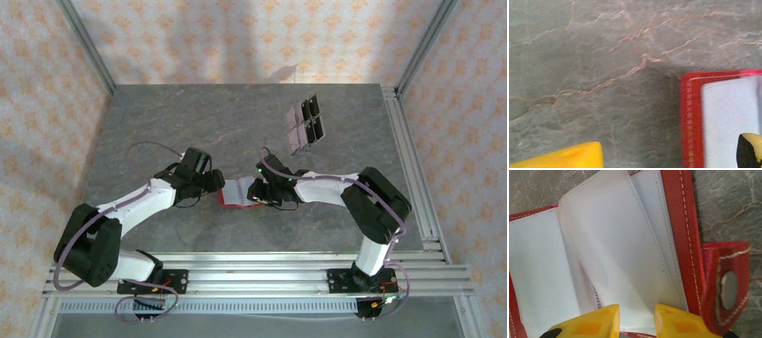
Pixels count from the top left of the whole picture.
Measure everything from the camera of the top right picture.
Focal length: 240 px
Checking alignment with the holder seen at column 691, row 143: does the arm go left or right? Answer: right
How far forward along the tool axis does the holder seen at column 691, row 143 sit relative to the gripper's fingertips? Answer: 4.1 cm
